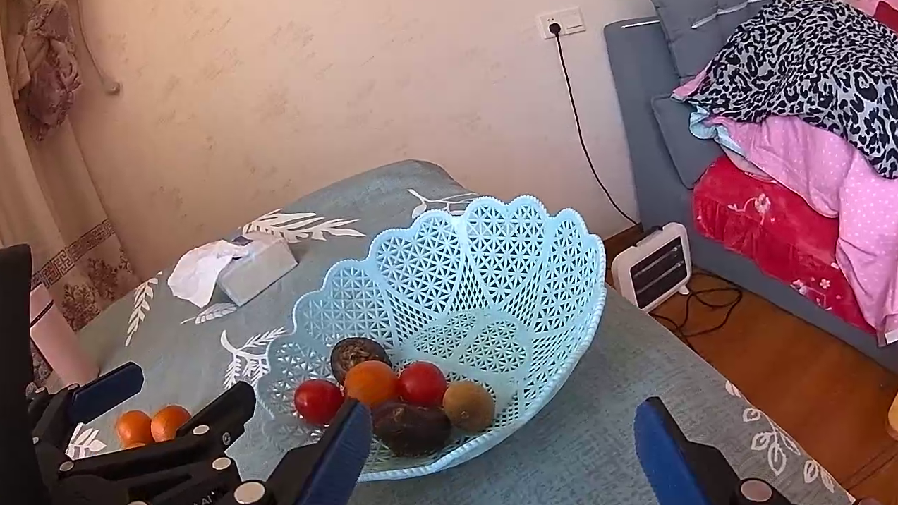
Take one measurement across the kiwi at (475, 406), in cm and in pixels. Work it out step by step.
True span ≈ 2.6 cm
Opposite edges: (442, 406), (494, 406)
Span in pixels = 494 - 442 = 52 px
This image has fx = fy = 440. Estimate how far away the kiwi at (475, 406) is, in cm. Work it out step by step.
Depth = focal length * true span / span in pixels = 440 * 2.6 / 52 = 22.0 cm
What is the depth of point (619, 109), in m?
1.46
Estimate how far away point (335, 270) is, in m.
0.31
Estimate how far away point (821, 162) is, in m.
0.83
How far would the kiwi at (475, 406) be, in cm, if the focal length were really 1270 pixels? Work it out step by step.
Depth = focal length * true span / span in pixels = 1270 * 2.6 / 52 = 63.5 cm
